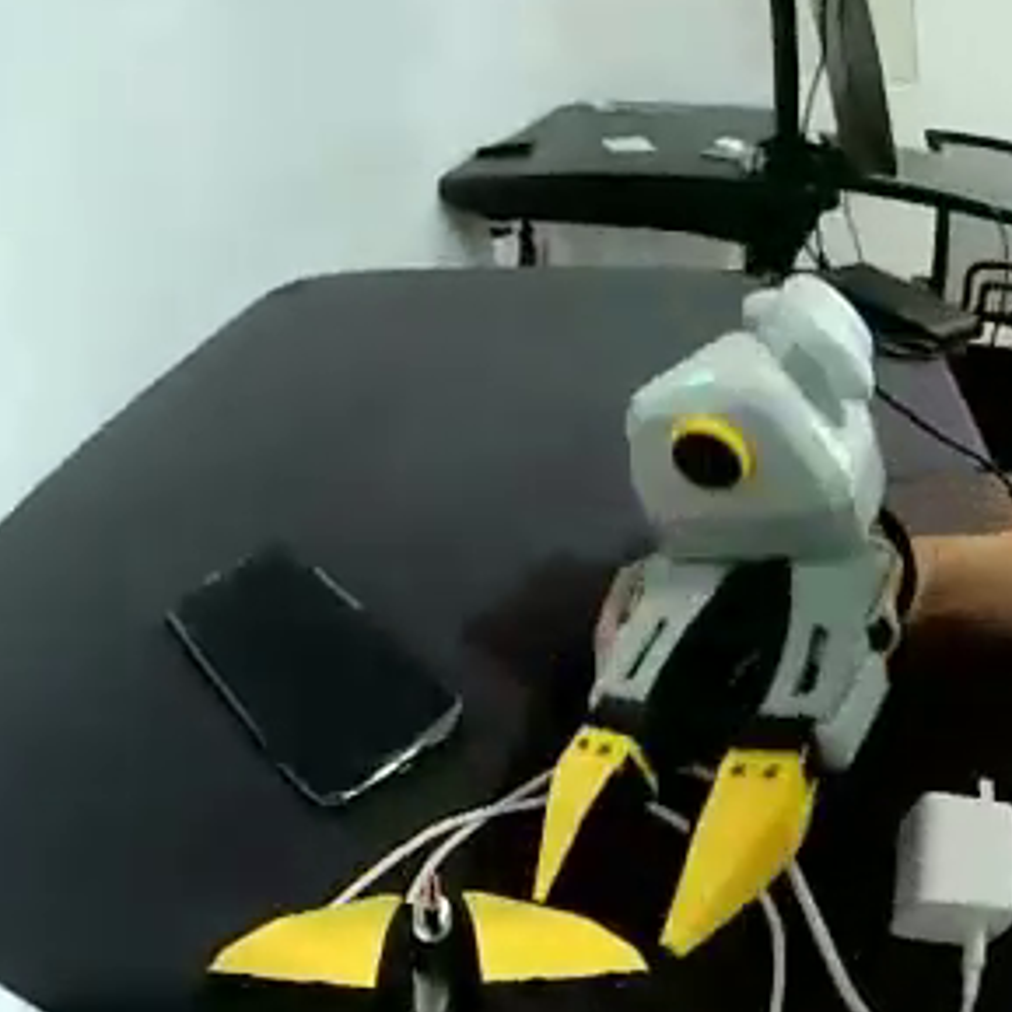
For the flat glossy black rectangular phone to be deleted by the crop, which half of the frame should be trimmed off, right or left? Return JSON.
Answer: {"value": "left"}
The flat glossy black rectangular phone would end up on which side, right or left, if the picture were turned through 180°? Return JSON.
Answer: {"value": "right"}
